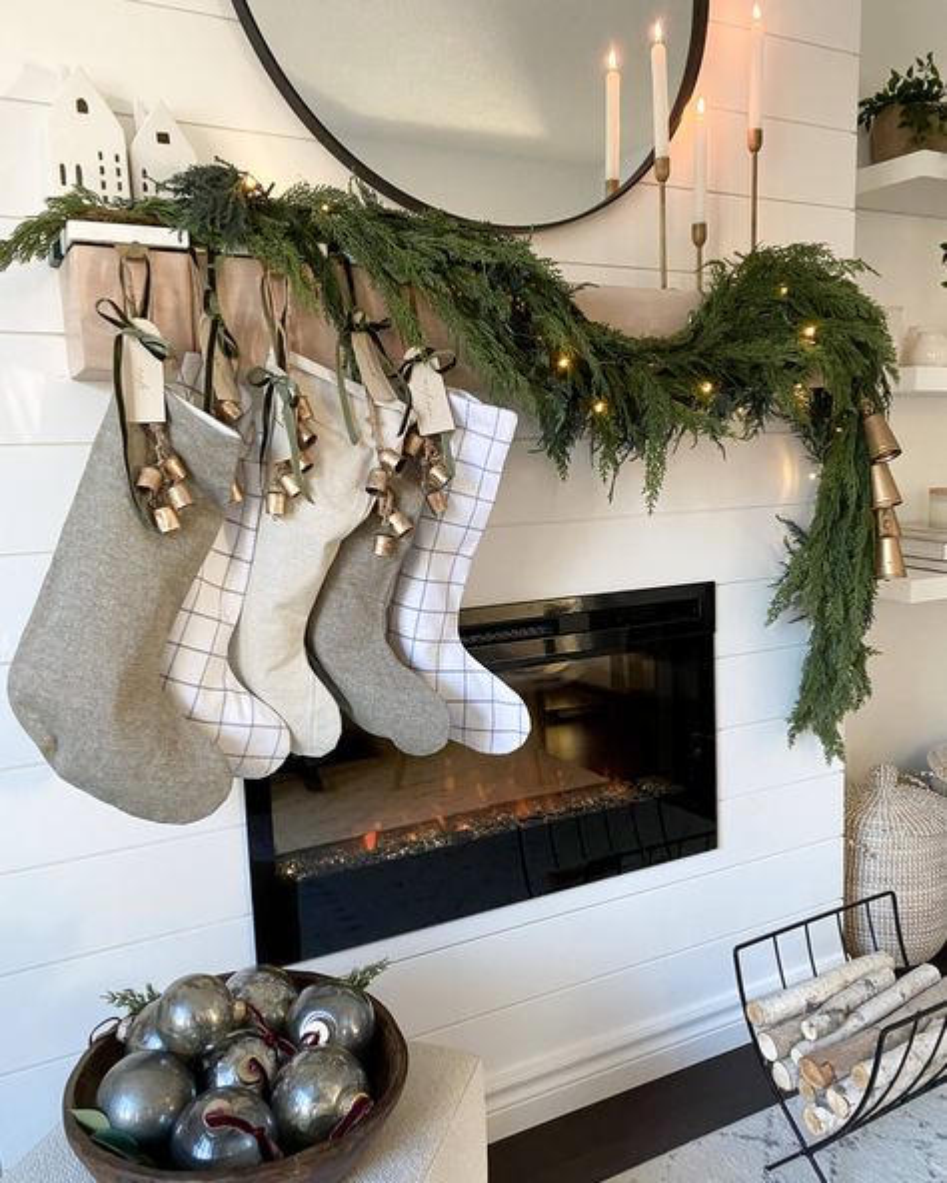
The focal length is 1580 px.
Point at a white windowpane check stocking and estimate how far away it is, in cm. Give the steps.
Pixel: (448, 582)
Edges: (456, 390), (460, 742)
Size in pixels = sqrt((460 - 456)^2 + (742 - 390)^2) = 352 px
True size ≈ 49.4 cm
Depth = focal length * true size / size in pixels = 1580 * 49.4 / 352 = 221.7 cm
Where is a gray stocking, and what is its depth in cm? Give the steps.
Pixel: (126, 636)
Edges: (110, 804), (170, 396)
Size in pixels = sqrt((170 - 110)^2 + (804 - 396)^2) = 412 px
True size ≈ 50.0 cm
Depth = focal length * true size / size in pixels = 1580 * 50.0 / 412 = 191.7 cm
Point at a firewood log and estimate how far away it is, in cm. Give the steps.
Pixel: (812, 992)
Edges: (750, 1020), (890, 956)
Size in pixels = sqrt((890 - 750)^2 + (1020 - 956)^2) = 154 px
True size ≈ 24.2 cm
Depth = focal length * true size / size in pixels = 1580 * 24.2 / 154 = 248.3 cm
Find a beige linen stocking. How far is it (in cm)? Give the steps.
Pixel: (306, 566)
Edges: (294, 750), (334, 378)
Size in pixels = sqrt((334 - 294)^2 + (750 - 378)^2) = 374 px
True size ≈ 49.2 cm
Depth = focal length * true size / size in pixels = 1580 * 49.2 / 374 = 207.9 cm
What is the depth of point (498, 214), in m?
2.349
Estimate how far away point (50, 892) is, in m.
2.135
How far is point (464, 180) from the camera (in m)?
2.324
